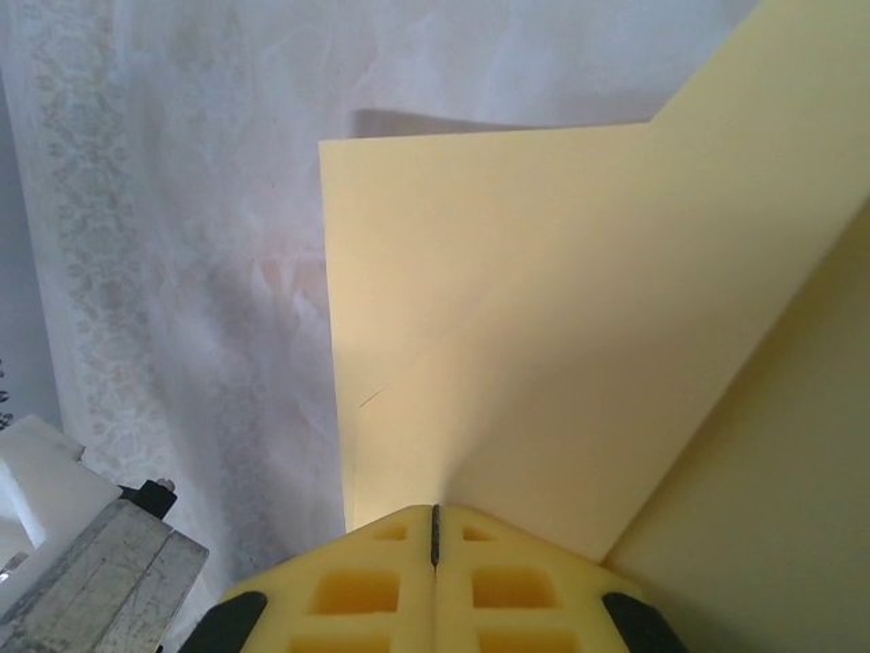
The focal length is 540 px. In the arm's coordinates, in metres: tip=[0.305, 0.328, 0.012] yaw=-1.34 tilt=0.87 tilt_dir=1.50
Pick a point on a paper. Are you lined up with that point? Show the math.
Paper: pixel (545, 418)
Spot straight below the gripper: (453, 526)
Gap right in the picture ≈ 0.019 m
Gap up in the picture ≈ 0.026 m
Picture right, in the arm's axes = (cos(yaw), sin(yaw)) = (cos(-1.34), sin(-1.34)) = (0.229, -0.973)
Picture up, in the arm's axes = (-sin(yaw), cos(yaw)) = (0.973, 0.229)
Move = gap right * picture right + gap up * picture up = 0.019 * (0.229, -0.973) + 0.026 * (0.973, 0.229) = (0.030, -0.013) m
New position = tip + move = (0.305, 0.328) + (0.030, -0.013) = (0.335, 0.315) m
Distance to move = sqrt(0.030^2 + (-0.013)^2) = 0.033 m
Lined up (within 0.02 m)? 0.033 >= 0.02, so no
